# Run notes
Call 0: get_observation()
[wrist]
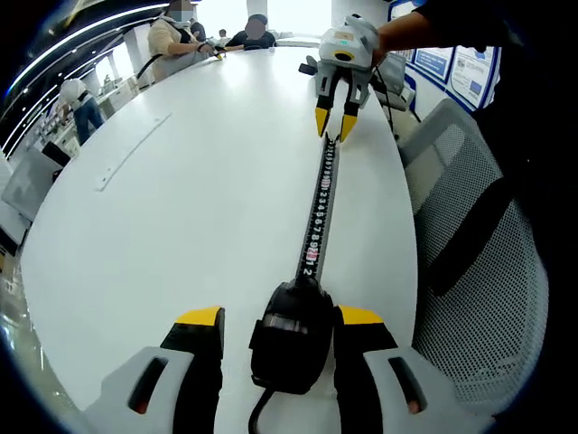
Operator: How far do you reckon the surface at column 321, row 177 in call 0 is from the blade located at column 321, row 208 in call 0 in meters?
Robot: Straight line: 0.052m.
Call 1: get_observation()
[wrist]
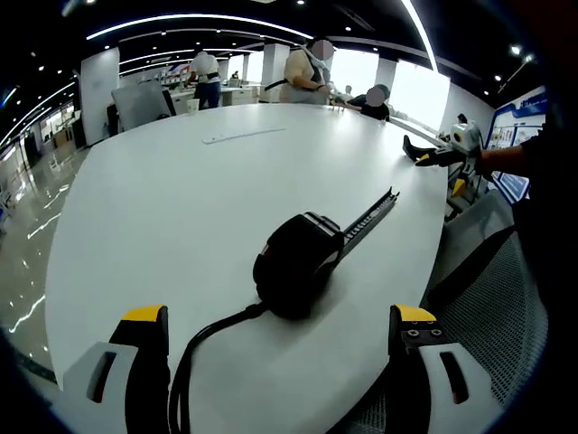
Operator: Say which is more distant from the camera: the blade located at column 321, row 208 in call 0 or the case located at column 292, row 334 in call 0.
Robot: It's the blade.
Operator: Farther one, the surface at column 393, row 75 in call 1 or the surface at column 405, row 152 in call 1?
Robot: The surface at column 393, row 75 in call 1 is deeper.
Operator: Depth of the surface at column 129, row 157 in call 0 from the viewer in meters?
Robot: The camera is 0.322m from the surface at column 129, row 157 in call 0.
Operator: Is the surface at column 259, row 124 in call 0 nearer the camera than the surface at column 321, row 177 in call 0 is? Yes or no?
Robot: no
